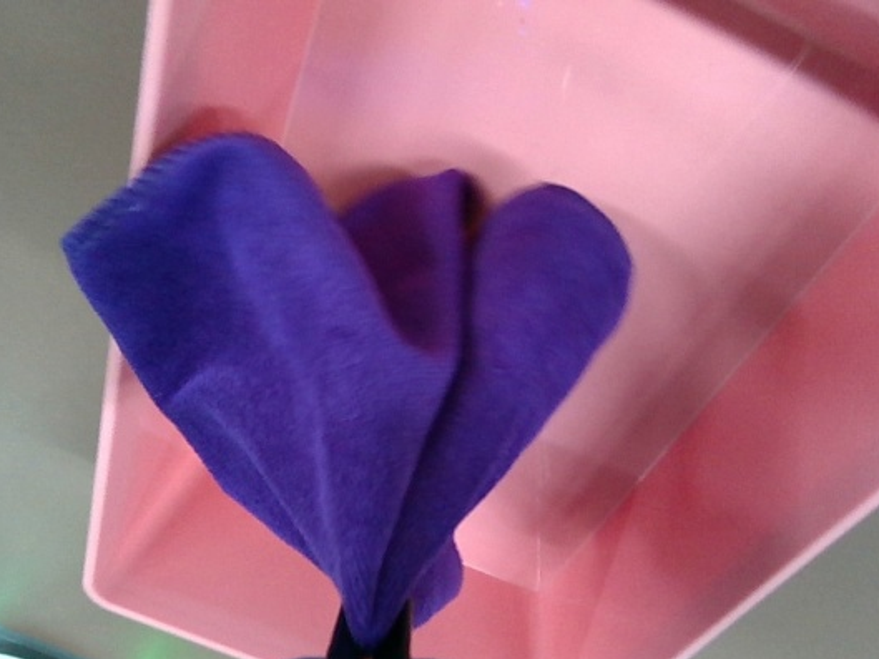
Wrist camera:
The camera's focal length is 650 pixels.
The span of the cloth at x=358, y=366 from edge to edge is 11.6cm.
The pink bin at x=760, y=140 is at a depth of 23.5cm.
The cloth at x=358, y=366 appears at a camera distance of 15.9cm.
